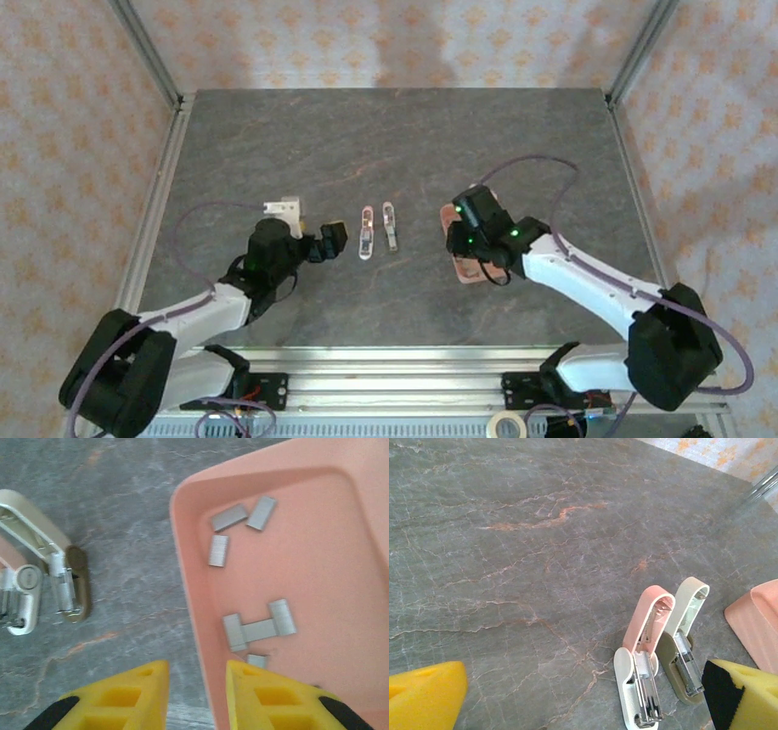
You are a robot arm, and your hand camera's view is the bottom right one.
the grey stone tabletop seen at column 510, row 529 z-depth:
23.9cm
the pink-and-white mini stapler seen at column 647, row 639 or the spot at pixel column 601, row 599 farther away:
the spot at pixel column 601, row 599
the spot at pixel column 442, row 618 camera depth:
17.0cm
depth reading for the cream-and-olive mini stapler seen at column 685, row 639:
22.2cm
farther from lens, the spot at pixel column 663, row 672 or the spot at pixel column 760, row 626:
the spot at pixel column 760, row 626
